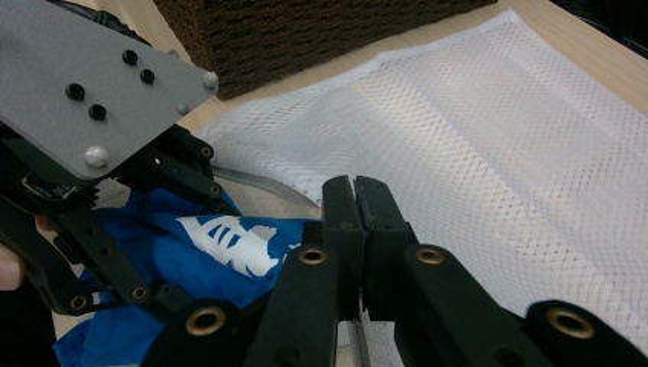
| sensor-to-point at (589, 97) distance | 12.6 inches |
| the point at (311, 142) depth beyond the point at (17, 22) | 7.4 inches |
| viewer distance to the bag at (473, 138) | 11.3 inches |
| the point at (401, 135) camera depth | 11.2 inches |
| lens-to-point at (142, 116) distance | 4.8 inches |
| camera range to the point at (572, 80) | 13.0 inches |
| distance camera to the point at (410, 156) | 10.8 inches |
